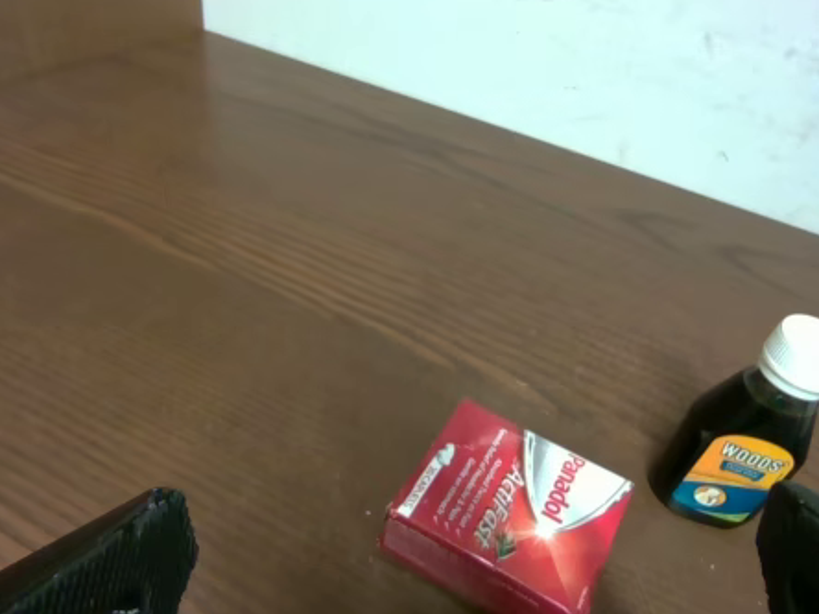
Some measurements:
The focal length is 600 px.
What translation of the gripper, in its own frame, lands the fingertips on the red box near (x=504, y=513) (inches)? 0.7 inches to the right, 4.3 inches down, 4.3 inches forward.
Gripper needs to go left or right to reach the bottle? Right.
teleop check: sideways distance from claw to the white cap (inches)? 5.3 inches to the right.
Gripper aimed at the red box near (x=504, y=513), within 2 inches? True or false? False.
